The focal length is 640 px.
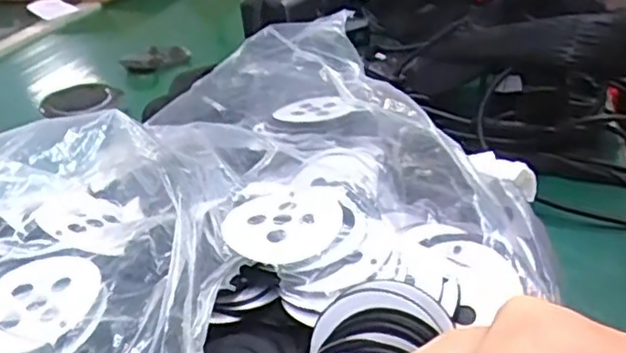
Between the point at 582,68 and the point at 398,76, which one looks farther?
the point at 398,76

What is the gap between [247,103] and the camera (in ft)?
1.604

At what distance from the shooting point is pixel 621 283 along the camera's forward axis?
0.400m

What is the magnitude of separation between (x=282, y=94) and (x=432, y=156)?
0.485 feet

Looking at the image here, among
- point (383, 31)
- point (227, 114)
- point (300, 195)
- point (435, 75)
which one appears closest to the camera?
point (300, 195)

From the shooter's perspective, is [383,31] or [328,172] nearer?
[328,172]

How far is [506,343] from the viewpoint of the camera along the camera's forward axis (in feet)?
0.427

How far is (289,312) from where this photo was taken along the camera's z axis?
303 millimetres

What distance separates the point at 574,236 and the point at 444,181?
0.150m

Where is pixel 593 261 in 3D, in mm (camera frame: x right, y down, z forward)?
(184, 56, 416)

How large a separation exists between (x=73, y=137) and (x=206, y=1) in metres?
1.446

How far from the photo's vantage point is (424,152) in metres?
0.367

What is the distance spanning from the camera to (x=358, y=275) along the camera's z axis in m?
0.308

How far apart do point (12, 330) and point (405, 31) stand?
642 mm

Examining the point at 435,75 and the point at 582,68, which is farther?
the point at 435,75

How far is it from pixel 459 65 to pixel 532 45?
0.240 ft

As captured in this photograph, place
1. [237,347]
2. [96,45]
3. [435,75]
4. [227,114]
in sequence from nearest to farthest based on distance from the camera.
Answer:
[237,347], [227,114], [435,75], [96,45]

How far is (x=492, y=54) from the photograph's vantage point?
527 mm

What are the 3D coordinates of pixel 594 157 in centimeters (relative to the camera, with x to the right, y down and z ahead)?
(22.9, -1.5, 51.7)

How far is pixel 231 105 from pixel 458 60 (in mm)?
205

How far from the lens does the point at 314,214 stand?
33.2 centimetres

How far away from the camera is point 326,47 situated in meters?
0.496

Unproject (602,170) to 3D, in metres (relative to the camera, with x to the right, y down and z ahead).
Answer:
(0.226, -0.005, 0.495)
